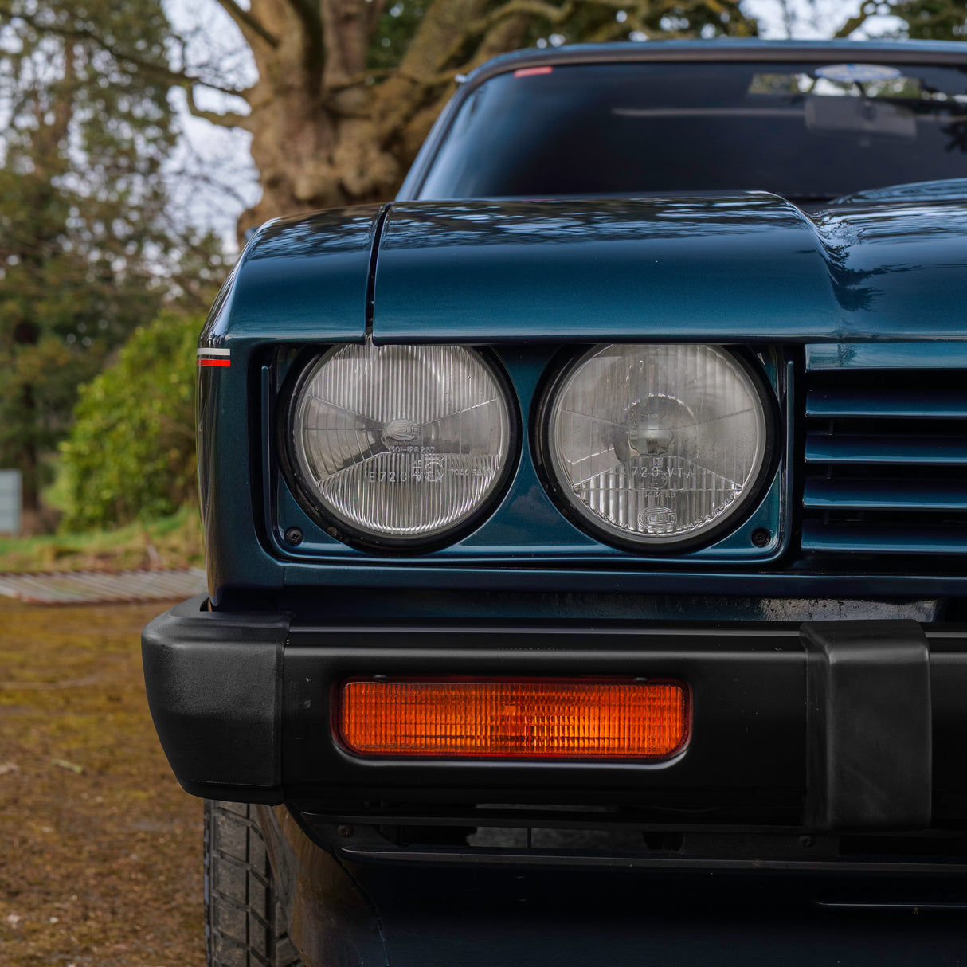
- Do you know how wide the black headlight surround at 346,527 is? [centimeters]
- About 15 centimeters.
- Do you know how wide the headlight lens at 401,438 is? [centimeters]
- About 14 centimeters.
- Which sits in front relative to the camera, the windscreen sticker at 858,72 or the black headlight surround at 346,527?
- The closer one is the black headlight surround.
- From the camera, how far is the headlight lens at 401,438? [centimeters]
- About 107 centimeters.
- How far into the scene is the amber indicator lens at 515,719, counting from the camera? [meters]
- Approximately 1.04 meters.
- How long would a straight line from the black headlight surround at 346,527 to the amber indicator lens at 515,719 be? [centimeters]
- approx 16 centimeters
